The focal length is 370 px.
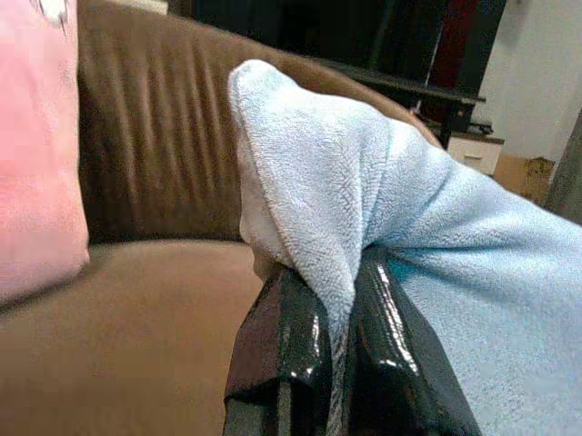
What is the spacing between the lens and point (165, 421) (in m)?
0.246

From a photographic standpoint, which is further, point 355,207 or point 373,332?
point 355,207

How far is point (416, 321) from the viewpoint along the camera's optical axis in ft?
0.223

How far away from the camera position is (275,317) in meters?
0.067

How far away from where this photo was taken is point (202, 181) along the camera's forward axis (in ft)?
2.015

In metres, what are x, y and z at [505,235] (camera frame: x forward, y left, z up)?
(0.112, -0.065, -0.005)

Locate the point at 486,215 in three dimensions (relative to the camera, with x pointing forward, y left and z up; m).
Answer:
(0.114, -0.060, 0.001)

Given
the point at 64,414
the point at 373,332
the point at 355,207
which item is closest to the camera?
the point at 373,332

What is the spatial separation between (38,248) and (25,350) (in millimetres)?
119

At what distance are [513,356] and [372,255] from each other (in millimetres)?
52

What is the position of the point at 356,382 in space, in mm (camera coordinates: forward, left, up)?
(65, -11, -29)

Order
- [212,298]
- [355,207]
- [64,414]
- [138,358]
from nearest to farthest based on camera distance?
[355,207] → [64,414] → [138,358] → [212,298]

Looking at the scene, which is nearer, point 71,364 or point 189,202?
point 71,364

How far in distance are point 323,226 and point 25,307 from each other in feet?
1.216

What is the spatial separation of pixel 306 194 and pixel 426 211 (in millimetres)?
43

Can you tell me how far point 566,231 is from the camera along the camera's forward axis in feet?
0.389

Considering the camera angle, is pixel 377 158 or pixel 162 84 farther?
pixel 162 84

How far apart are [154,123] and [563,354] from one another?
1.935 ft

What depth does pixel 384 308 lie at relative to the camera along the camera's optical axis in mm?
68

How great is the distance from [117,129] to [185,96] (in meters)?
0.122

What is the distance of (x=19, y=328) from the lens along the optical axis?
1.015 ft

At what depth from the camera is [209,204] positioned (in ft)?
2.049

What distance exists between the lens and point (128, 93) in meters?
0.565
